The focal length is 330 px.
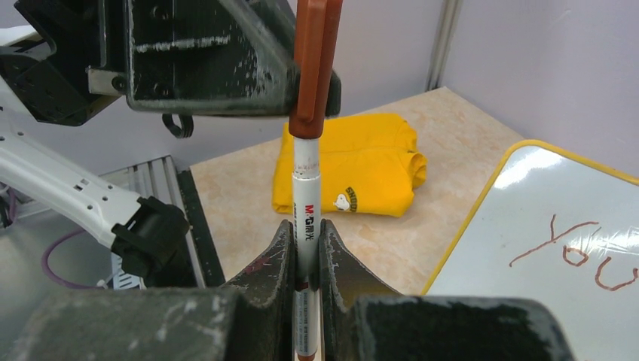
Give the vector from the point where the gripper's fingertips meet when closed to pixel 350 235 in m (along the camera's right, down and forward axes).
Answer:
(0.057, 0.070, 0.408)

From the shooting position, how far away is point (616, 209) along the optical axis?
0.293 metres

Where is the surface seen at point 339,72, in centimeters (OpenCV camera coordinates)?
(4.7, -26.5, 78.1)

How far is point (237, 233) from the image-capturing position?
565mm

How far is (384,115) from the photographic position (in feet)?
2.287

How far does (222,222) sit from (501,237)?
1.442ft

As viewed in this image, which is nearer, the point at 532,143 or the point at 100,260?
the point at 532,143

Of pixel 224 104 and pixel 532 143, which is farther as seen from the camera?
pixel 532 143

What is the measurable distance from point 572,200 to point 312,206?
1.036ft

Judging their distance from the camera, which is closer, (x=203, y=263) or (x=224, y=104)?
(x=224, y=104)

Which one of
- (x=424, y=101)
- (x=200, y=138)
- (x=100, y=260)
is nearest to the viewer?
(x=100, y=260)

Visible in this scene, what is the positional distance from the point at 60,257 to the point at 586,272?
2.365 feet

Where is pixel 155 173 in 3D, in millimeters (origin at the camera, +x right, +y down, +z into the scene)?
(-344, -20, 679)

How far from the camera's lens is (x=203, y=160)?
76.0cm

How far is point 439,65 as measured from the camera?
2.896 feet

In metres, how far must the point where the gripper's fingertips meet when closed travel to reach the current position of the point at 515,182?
0.281

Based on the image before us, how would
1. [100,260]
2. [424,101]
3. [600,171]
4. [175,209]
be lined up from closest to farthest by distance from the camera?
[600,171]
[175,209]
[100,260]
[424,101]

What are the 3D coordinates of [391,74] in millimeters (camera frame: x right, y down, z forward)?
(189, -285, 858)

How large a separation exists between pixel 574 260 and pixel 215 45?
366mm

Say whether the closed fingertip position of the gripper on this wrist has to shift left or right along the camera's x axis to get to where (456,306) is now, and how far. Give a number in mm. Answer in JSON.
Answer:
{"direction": "right", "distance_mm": 18}

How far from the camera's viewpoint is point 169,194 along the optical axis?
0.634 meters

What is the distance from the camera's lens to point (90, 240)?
55.7cm

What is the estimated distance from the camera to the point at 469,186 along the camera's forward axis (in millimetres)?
632

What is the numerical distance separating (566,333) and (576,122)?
0.494 meters

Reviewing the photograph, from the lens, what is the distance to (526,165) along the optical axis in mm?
332

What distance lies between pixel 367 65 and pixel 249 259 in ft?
1.800

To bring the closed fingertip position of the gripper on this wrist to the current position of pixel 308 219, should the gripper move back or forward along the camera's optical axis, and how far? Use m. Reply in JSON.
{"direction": "back", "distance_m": 0.033}
